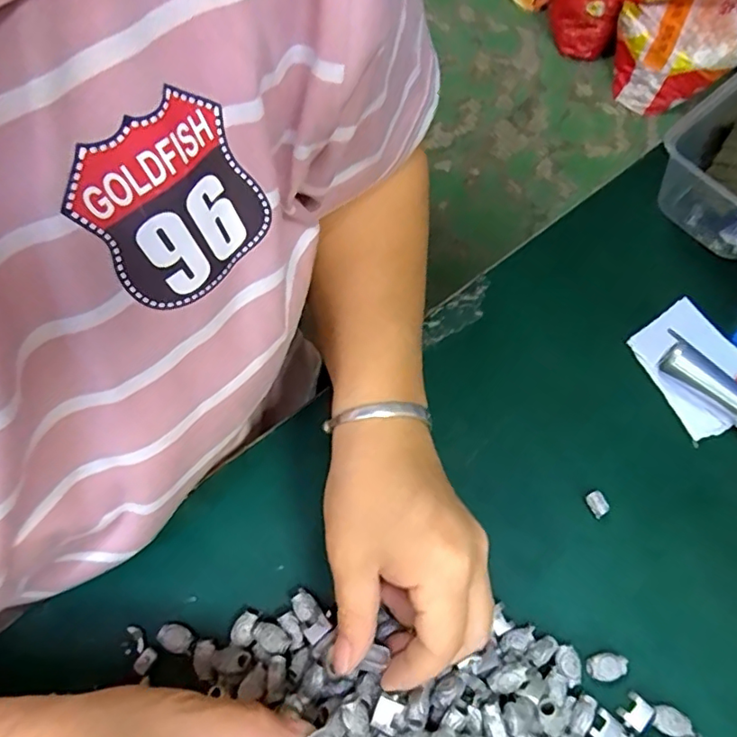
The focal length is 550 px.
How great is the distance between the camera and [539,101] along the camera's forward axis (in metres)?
1.537

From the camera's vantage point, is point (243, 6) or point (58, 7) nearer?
point (58, 7)

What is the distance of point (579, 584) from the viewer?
30.8cm

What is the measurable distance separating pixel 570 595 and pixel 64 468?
26.2 cm

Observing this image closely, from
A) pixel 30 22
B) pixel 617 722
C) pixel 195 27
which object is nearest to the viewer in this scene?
pixel 30 22

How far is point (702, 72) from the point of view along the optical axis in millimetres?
1316

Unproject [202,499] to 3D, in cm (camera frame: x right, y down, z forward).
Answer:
(-9.6, 7.6, 31.9)

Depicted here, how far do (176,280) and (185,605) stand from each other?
0.645 feet

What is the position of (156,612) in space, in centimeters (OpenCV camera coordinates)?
(-11.5, 13.2, 29.7)

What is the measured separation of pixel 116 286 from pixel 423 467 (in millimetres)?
147

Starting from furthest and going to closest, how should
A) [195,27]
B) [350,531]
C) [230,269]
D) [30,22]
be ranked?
[350,531] > [230,269] > [195,27] > [30,22]

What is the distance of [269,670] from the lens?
10.77 inches

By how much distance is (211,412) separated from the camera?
0.754 ft

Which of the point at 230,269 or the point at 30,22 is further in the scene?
the point at 230,269

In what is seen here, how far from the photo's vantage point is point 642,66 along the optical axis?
1399 mm

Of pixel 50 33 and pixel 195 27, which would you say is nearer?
pixel 50 33

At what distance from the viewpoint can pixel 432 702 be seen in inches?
10.34

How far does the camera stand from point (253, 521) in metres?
0.318

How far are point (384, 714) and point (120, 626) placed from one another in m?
0.148

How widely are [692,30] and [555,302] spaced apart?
1.413 metres

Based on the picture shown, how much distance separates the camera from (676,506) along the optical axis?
0.326 m

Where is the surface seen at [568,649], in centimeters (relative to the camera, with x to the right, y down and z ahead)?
(10.6, 14.9, 29.2)

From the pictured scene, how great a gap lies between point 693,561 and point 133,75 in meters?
0.354
